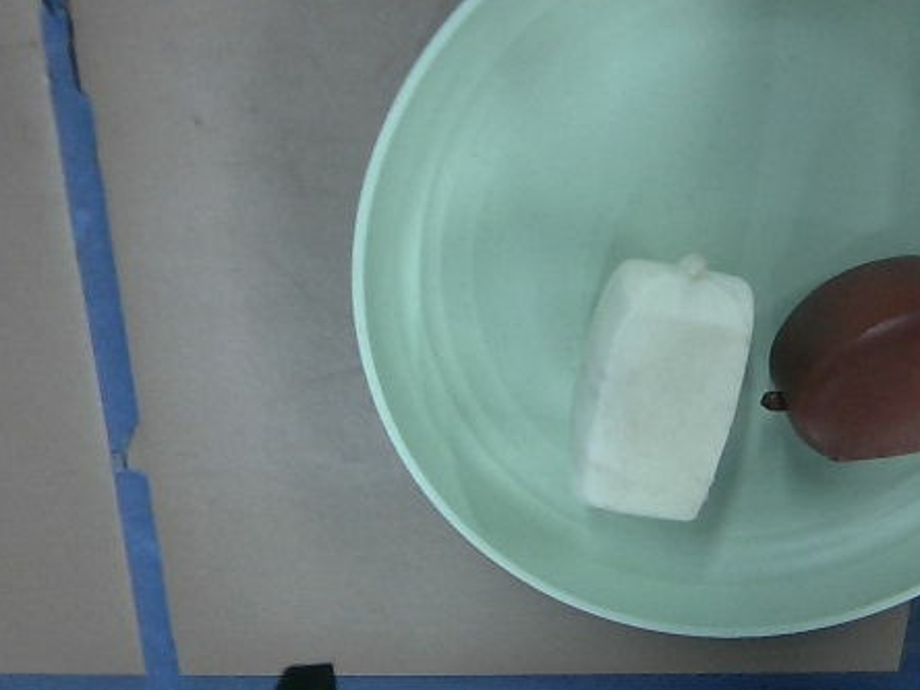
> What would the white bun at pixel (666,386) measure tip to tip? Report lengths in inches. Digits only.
2.5
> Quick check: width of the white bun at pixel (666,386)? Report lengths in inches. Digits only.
1.5
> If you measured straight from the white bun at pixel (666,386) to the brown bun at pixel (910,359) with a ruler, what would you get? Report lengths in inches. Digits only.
2.3
